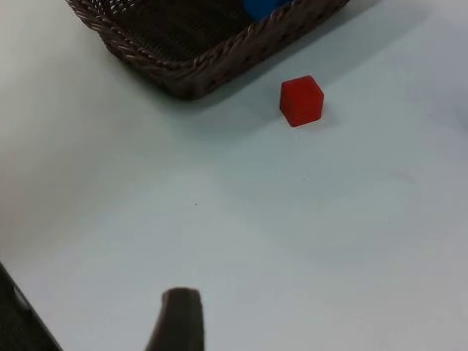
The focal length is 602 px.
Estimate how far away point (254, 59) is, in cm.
56.8
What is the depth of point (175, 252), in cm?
45.9
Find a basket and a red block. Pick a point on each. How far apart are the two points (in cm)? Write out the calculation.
Basket: at (121, 41), depth ~ 53.0 cm
Red block: at (301, 101), depth ~ 51.7 cm
Difference in the image plane ~ 16.4 cm
Depth difference = 53.0 - 51.7 = 1.3 cm
Straight-line distance = sqrt(difference in the image plane**2 + depth difference**2) = sqrt(16.4**2 + 1.3**2) = 16.5 cm
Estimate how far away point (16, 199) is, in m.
0.51
